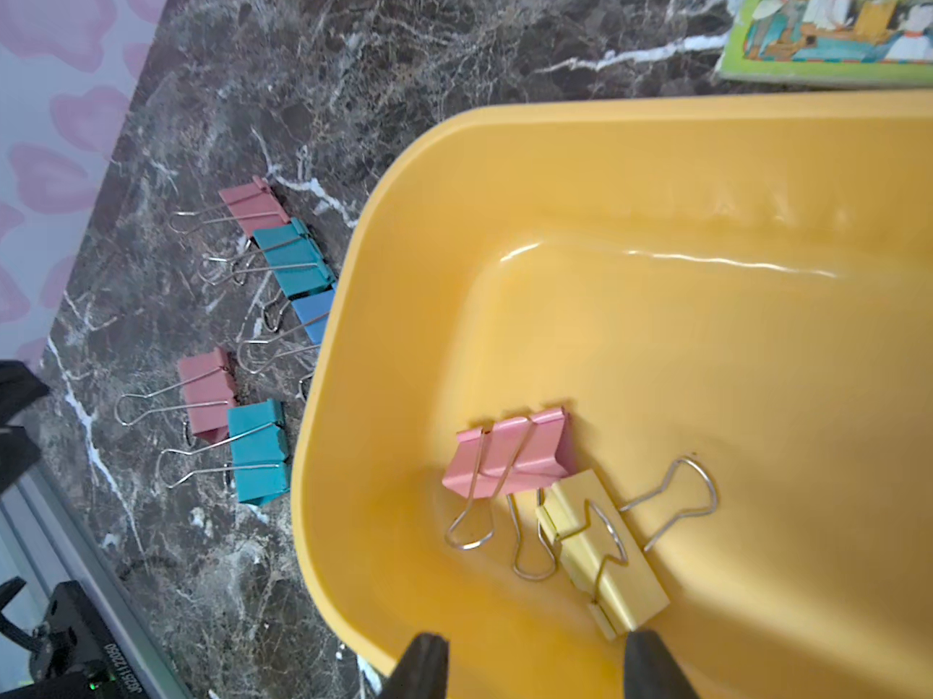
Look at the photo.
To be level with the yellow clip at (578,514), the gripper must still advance 70 mm.
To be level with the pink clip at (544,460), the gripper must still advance 82 mm.
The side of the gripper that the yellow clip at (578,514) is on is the right.
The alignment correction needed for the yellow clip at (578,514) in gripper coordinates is 17 mm to the right and 25 mm down.
